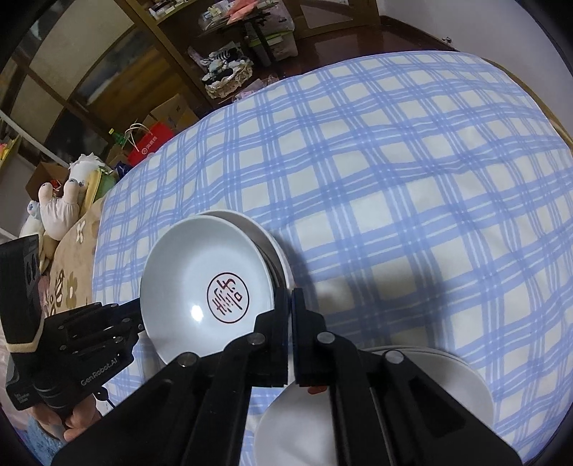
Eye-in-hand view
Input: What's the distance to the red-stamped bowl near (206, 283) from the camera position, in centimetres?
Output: approximately 17.4 centimetres
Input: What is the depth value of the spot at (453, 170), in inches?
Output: approximately 6.1 inches
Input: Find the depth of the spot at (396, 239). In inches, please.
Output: approximately 6.3 inches
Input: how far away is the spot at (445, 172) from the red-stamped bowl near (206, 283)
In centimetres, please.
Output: approximately 23.6 centimetres
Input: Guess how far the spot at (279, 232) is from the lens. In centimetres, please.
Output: approximately 19.9 centimetres
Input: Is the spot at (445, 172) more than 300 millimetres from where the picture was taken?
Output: no
